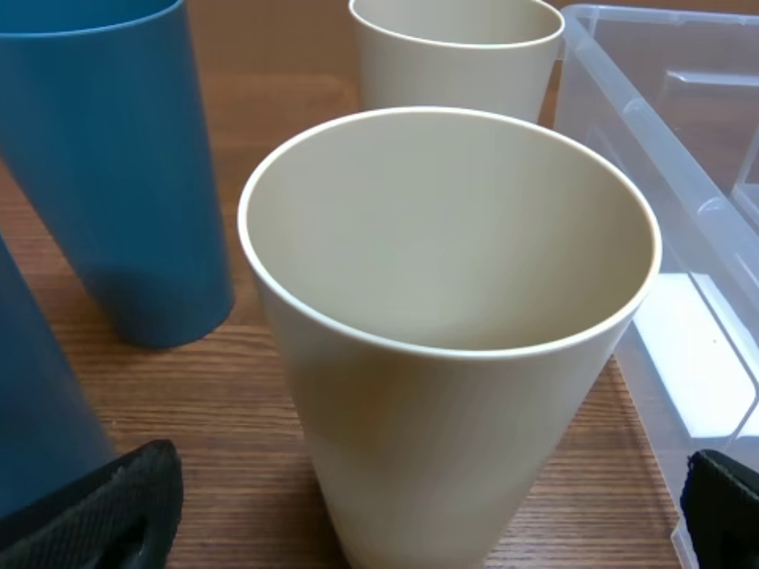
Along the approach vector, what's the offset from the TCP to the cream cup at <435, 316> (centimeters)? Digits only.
8.9
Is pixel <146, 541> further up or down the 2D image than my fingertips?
Down
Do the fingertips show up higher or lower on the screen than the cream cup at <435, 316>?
Lower
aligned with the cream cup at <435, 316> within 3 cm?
Yes
